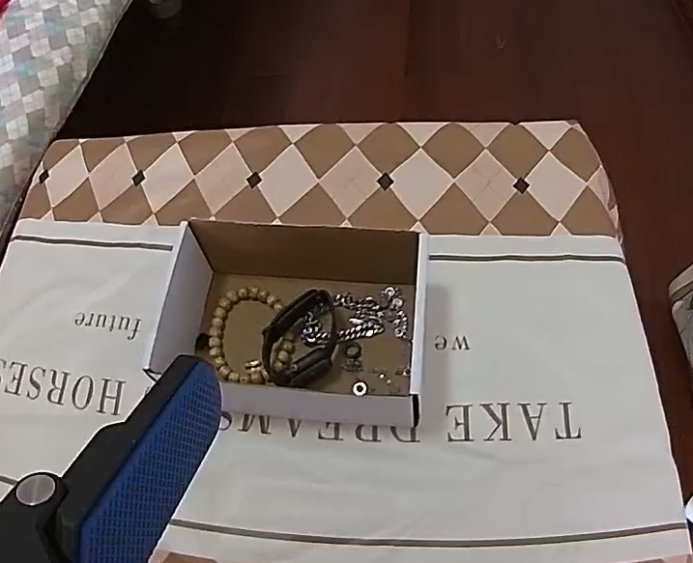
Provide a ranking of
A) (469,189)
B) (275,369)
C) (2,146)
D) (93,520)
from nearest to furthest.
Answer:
(93,520)
(275,369)
(469,189)
(2,146)

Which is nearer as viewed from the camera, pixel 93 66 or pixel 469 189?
pixel 469 189

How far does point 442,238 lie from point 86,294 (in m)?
0.316

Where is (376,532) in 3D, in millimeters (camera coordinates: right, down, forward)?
(14, 171, 381)

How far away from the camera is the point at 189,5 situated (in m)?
1.447

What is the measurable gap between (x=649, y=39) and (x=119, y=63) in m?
1.336

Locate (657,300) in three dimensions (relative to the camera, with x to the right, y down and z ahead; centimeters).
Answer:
(52.3, 4.5, 91.7)

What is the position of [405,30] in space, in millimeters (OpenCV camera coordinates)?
(126, -587, 1310)

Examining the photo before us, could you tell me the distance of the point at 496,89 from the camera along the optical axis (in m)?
1.186

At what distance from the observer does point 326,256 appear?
1.470 feet

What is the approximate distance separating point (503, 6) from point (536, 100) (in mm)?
351

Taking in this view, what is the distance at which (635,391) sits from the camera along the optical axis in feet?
1.331

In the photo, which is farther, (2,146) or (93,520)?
(2,146)

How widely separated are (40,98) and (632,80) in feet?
3.873

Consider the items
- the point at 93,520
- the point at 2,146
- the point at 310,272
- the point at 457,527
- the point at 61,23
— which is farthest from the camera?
the point at 61,23

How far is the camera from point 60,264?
1.685 feet

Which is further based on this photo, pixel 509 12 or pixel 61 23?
pixel 509 12

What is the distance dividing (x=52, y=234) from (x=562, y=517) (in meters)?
0.500

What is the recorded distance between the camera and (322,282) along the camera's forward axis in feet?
1.571

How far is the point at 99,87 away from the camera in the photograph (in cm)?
131.7

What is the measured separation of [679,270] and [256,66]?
996 mm

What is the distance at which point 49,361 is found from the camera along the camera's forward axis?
0.467 metres

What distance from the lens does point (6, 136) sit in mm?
613
